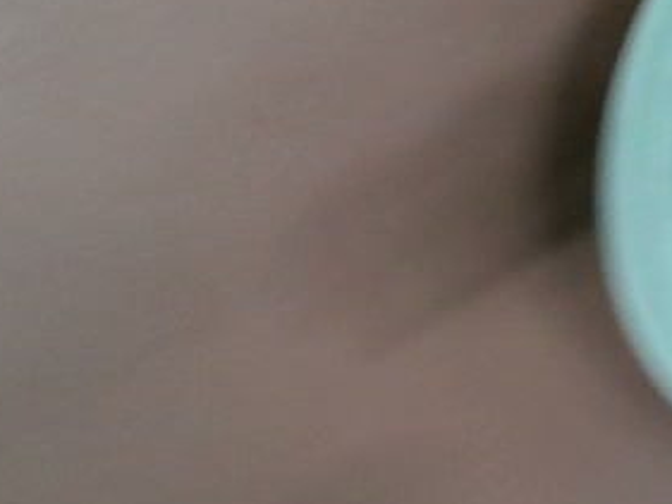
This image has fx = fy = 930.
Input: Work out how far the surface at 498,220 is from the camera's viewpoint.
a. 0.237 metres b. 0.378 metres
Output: a
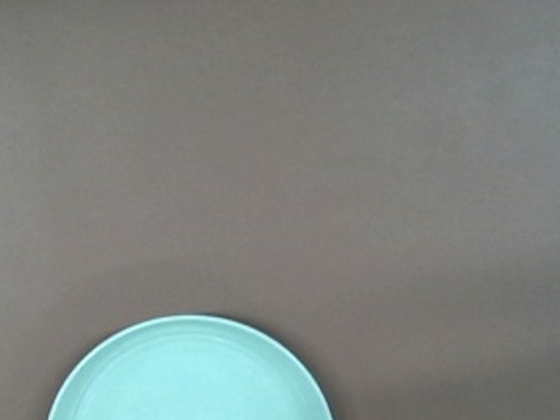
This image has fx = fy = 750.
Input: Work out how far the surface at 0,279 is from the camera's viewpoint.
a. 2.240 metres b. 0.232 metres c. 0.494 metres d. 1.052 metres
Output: c
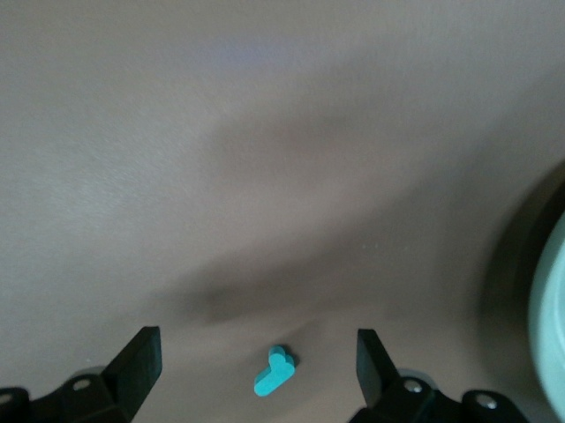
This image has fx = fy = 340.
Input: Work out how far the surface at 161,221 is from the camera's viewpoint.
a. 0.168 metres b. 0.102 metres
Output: a
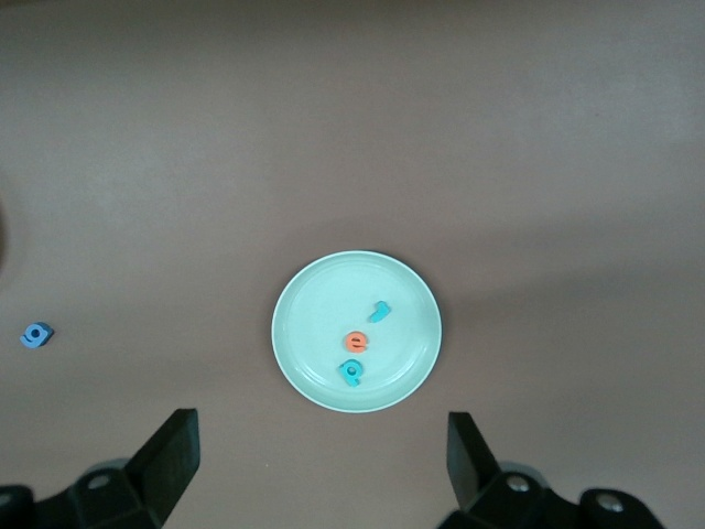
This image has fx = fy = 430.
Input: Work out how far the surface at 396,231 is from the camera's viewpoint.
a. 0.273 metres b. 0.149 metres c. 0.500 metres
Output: c
